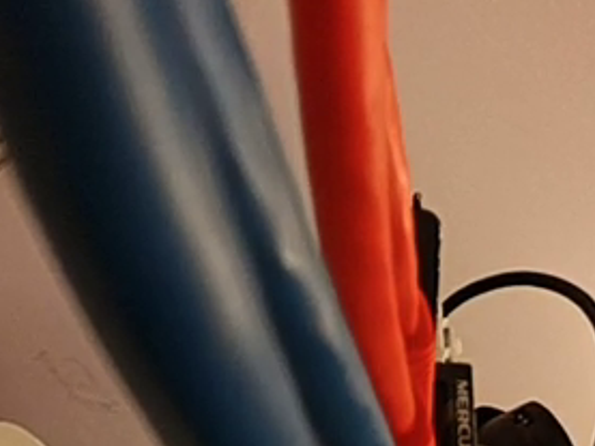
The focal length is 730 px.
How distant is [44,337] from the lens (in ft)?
2.326

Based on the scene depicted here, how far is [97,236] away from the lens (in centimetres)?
4.1

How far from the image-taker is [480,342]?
67.1 centimetres

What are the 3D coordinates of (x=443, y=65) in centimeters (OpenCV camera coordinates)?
(14.9, -16.5, 73.9)

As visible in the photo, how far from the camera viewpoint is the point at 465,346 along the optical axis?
668 millimetres

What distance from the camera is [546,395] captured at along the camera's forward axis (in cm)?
65.2

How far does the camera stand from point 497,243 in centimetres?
69.3

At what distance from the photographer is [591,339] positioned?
2.168 feet

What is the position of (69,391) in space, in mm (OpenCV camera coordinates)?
(-230, 163, 695)

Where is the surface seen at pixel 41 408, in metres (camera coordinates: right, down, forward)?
(-0.260, 0.181, 0.691)

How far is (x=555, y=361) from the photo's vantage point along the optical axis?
66.0cm

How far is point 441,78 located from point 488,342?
27.4 cm

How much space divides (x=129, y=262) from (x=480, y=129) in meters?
0.713

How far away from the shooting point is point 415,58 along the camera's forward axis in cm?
74.3
